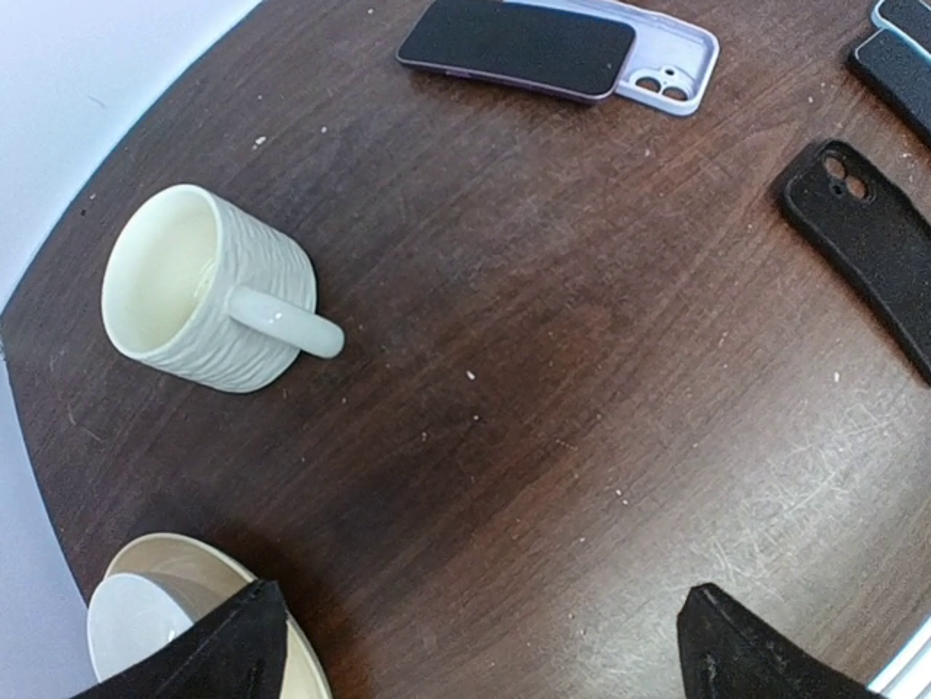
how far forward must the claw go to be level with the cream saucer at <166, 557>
10.2 centimeters
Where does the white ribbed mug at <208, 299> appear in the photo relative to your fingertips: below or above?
above
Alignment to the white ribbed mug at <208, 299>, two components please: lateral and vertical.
left by 12.1 centimeters / up by 3.4 centimeters
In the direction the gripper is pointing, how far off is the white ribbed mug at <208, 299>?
12.2 centimeters
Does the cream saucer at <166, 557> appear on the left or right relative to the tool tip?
left
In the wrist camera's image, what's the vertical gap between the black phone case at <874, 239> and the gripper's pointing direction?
up by 6.5 centimeters
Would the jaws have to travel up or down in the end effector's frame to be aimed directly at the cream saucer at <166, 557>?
down
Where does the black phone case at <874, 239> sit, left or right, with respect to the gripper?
right
